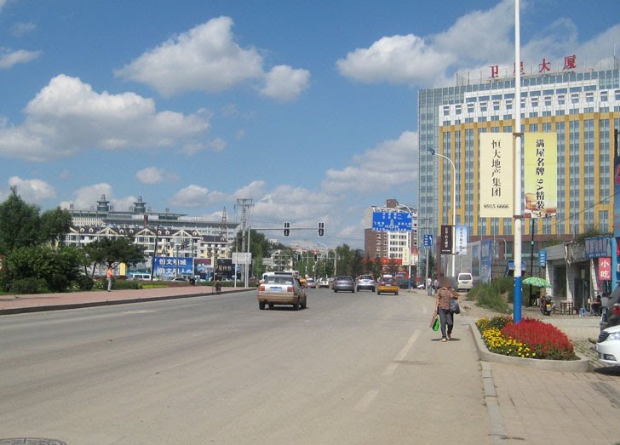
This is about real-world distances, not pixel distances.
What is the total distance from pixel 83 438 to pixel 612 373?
10.5m

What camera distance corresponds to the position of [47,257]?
47.6 meters

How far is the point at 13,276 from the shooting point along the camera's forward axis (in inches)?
1834

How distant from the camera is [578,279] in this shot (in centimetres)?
4308

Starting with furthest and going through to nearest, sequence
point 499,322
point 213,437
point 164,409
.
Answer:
point 499,322 → point 164,409 → point 213,437

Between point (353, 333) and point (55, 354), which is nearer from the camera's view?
point (55, 354)

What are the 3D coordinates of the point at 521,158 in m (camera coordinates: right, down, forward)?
(5.21, -1.56, 18.56)

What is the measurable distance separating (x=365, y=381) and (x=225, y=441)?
508 centimetres

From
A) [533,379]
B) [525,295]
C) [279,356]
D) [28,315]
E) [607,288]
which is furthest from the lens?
[525,295]

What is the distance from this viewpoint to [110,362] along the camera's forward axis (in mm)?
13557

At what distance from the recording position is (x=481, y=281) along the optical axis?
6990 centimetres

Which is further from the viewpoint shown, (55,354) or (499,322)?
(499,322)

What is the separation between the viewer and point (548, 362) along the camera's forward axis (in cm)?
1408

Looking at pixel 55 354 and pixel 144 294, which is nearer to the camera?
pixel 55 354

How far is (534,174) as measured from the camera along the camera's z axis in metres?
19.6

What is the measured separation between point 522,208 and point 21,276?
37.0 meters

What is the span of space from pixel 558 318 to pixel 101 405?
2702cm

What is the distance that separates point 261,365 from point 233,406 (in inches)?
169

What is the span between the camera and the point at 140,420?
330 inches

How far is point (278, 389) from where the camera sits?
11.1 meters

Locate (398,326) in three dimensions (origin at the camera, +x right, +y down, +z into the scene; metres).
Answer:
(3.05, 3.61, 25.76)

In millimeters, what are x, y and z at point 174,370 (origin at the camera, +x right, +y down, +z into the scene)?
(-2350, 2564, 12691)

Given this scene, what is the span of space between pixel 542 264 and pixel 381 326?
3076 cm
